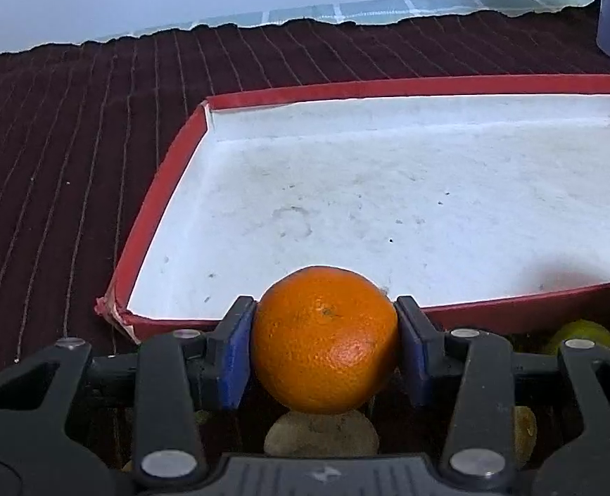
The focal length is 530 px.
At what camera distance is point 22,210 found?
0.328 metres

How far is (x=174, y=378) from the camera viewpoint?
8.8cm

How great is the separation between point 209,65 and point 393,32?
19.3 cm

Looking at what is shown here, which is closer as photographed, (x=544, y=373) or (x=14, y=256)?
(x=544, y=373)

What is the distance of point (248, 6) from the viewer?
857 mm

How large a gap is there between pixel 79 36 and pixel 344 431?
994mm

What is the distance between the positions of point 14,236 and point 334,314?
0.262m

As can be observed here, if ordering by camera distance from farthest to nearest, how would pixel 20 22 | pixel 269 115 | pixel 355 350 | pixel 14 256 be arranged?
1. pixel 20 22
2. pixel 269 115
3. pixel 14 256
4. pixel 355 350

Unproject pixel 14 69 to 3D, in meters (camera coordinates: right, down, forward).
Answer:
(-0.370, -0.213, 0.565)

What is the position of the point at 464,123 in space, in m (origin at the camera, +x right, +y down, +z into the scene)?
(0.109, -0.084, 0.343)

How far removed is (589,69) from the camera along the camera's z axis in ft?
1.353

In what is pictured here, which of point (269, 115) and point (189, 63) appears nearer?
point (269, 115)

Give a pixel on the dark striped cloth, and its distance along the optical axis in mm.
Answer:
[14, 172], 368 mm

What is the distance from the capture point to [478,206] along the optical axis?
0.281 meters

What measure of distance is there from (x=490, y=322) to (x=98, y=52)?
21.81 inches

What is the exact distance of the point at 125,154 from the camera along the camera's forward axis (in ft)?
1.211

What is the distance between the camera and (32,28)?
90.0 centimetres

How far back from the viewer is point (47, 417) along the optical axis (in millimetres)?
70

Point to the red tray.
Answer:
[162, 207]
